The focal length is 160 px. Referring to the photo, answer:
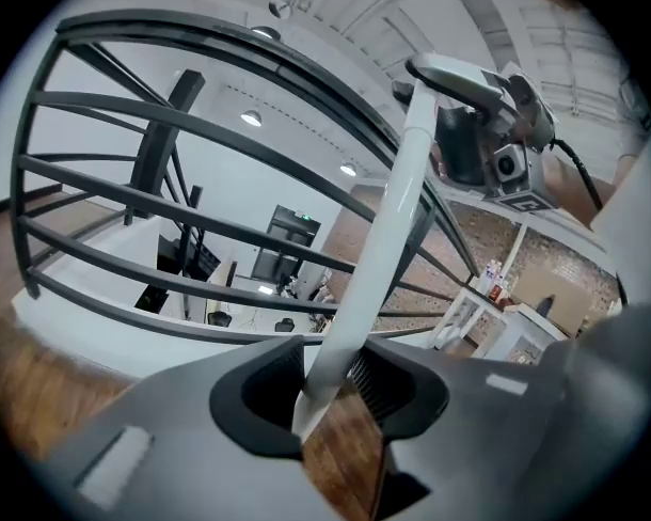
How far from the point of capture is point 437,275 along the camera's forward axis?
319.2 centimetres

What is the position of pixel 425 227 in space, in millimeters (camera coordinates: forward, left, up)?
(611, -419, 136)

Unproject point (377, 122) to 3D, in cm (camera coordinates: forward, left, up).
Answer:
(31.8, -13.0, 34.4)

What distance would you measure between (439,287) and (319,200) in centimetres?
484.7

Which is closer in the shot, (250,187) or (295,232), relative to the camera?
(250,187)

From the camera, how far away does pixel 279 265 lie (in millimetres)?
6653

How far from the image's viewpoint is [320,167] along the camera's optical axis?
5.29m

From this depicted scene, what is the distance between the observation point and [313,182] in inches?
13.80

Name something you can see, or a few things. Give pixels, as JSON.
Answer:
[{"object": "white broom handle", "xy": [383, 237]}]

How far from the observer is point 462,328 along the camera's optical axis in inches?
91.85

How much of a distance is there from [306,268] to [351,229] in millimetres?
2588

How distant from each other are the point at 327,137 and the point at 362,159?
4.788ft

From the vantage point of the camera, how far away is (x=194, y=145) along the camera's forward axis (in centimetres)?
327.3

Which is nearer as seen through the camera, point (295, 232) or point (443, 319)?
point (443, 319)

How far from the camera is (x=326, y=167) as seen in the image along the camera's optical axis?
17.617 ft

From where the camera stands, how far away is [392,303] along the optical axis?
3.90m

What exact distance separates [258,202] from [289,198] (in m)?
1.08

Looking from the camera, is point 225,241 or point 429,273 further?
point 225,241
